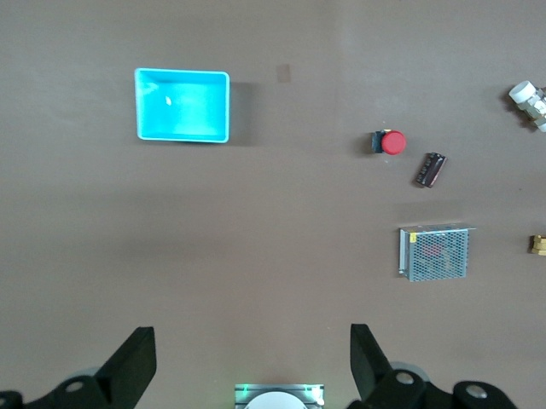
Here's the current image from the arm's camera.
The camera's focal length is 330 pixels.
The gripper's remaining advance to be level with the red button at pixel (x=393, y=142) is 38.0 cm.
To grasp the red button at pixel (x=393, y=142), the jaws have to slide right.
